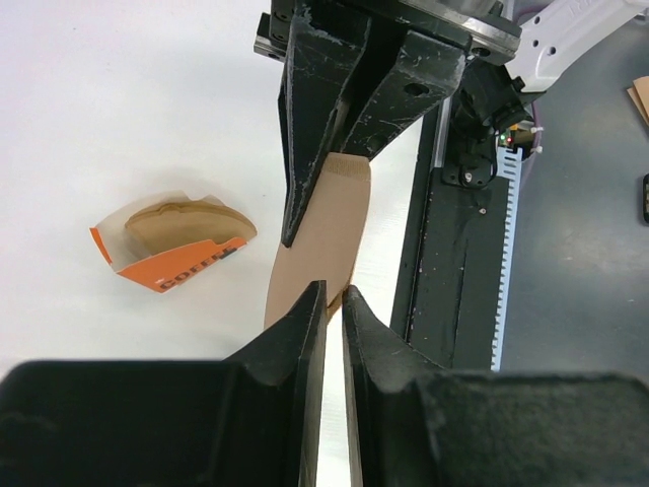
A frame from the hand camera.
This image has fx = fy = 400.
Question: Determine whether the point at (263, 197) is positioned at a distance of less than 100 centimeters from the camera. (yes/no)
Answer: Yes.

Question: ok so the point at (332, 46) and the point at (205, 323), which one is further away from the camera in this shot
Answer: The point at (205, 323).

Question: What's the distance to the point at (221, 270) from the camera position?
Answer: 52.0 centimeters.

